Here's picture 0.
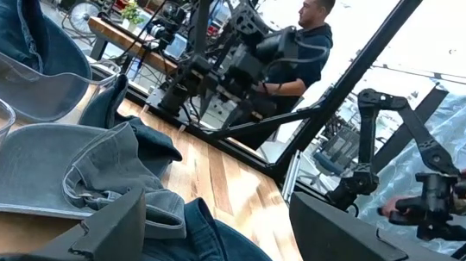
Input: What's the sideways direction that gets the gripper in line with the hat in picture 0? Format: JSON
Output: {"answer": "left"}
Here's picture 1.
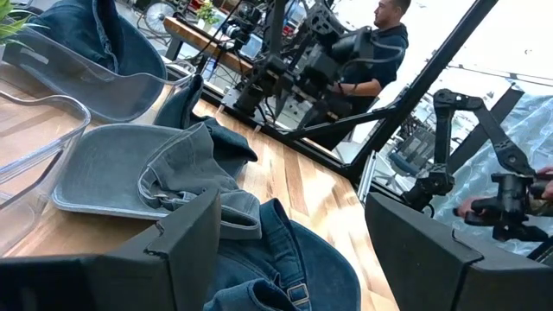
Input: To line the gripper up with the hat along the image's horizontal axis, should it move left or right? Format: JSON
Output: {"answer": "left"}
